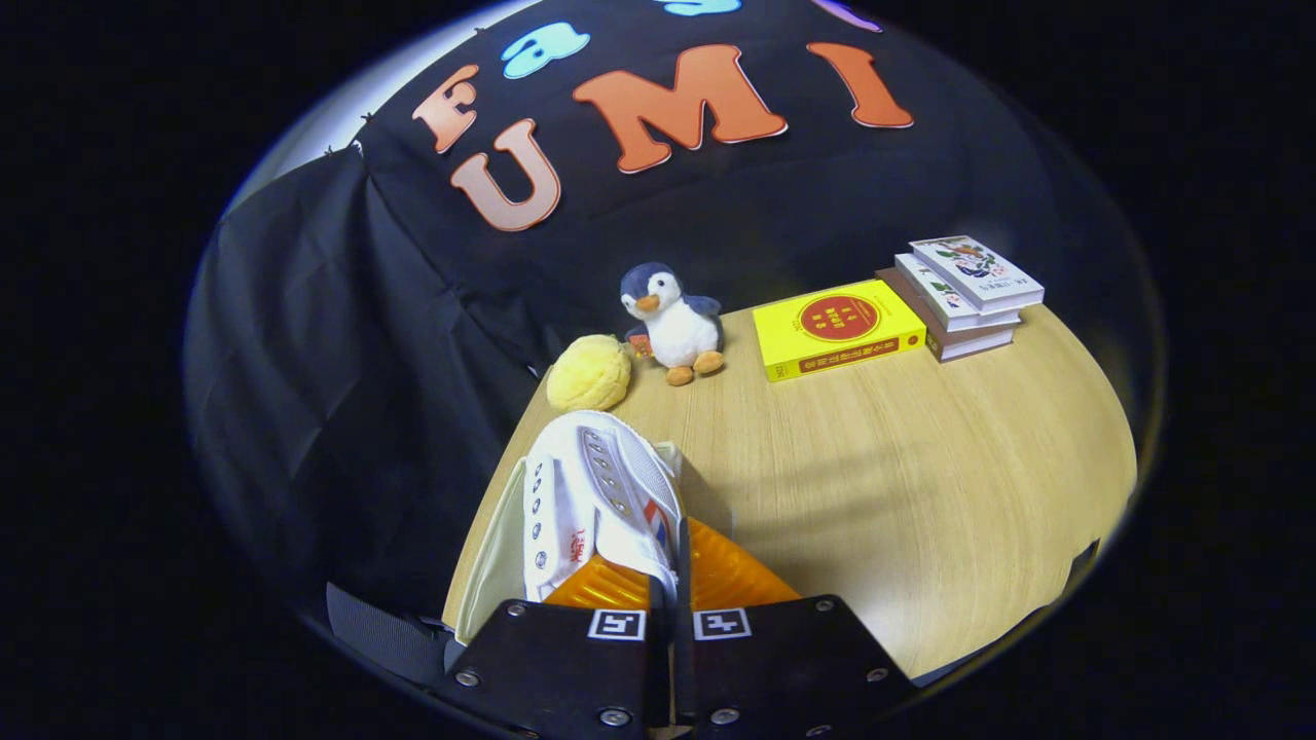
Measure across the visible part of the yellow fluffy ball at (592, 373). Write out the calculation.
True span ≈ 14.0 cm
Edge pixels: (550, 373), (630, 373)
Span in pixels = 630 - 550 = 80 px
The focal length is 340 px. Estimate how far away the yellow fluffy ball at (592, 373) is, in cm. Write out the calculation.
Depth = focal length * true span / span in pixels = 340 * 14.0 / 80 = 59.5 cm
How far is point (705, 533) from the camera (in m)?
0.122
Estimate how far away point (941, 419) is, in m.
0.318
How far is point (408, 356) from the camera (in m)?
0.772
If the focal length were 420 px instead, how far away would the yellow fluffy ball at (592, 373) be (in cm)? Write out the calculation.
Depth = focal length * true span / span in pixels = 420 * 14.0 / 80 = 73.5 cm
